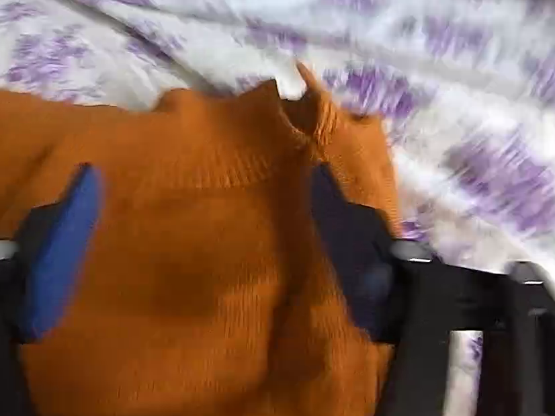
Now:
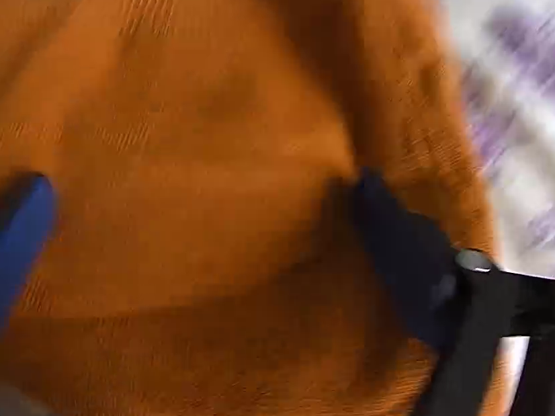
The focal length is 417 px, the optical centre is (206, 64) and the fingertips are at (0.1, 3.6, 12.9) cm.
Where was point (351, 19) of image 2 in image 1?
[312, 167]
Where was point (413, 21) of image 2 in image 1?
[373, 165]
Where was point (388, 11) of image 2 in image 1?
[349, 156]
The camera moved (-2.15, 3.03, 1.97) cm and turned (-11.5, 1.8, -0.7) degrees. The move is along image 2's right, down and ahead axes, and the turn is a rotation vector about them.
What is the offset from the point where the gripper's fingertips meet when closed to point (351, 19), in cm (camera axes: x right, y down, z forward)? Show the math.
In image 1: (312, 167)
Lens distortion: too large to triangulate
Depth by eye ≈ 15.1 cm
Right of the camera ≈ 5.5 cm
Down from the camera ≈ -1.7 cm
From the fingertips = (right, down, depth) − fingertips = (5.5, -1.7, 15.1) − (0.1, 3.6, 12.9) = (5.4, -5.3, 2.2) cm
Would closing now pinch that exact spot? no
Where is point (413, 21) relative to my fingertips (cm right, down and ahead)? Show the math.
In image 1: (373, 165)
Lens distortion: too large to triangulate
Depth by eye ≈ 14.6 cm
Right of the camera ≈ 8.0 cm
Down from the camera ≈ -1.7 cm
From the fingertips = (right, down, depth) − fingertips = (8.0, -1.7, 14.6) − (0.1, 3.6, 12.9) = (7.9, -5.3, 1.7) cm
Would closing now pinch that exact spot? no
